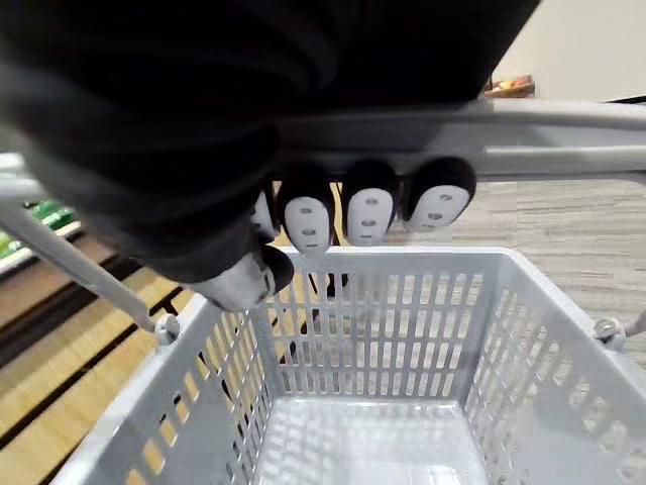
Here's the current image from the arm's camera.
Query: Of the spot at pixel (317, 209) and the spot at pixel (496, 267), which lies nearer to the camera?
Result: spot at pixel (317, 209)
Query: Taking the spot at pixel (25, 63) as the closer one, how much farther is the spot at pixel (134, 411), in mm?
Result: 108
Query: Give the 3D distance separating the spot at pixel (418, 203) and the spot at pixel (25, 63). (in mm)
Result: 81
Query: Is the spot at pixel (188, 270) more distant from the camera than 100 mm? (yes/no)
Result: No
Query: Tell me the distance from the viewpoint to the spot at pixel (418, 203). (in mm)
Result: 83
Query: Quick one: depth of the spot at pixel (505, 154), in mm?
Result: 77
